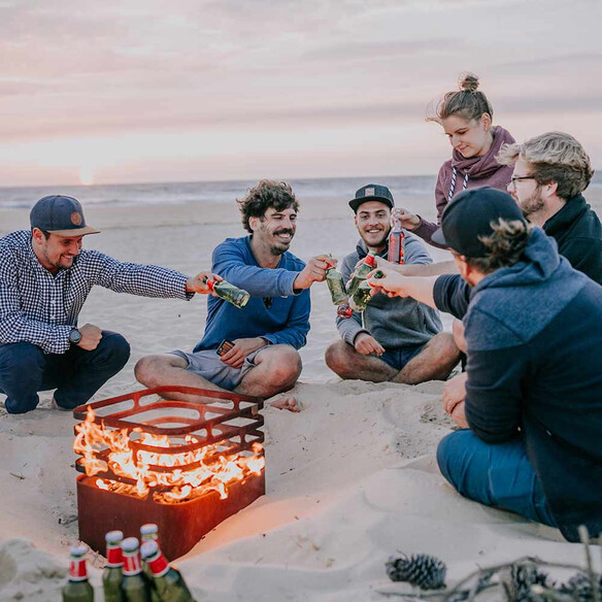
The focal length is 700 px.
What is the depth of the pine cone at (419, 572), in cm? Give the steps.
Edge pixels: (385, 571), (446, 571)
True size ≈ 20.6 cm
Size in pixels = 446 − 385 = 61 px
Depth = focal length × true size ÷ size in pixels = 700 × 20.6 ÷ 61 = 236.4 cm
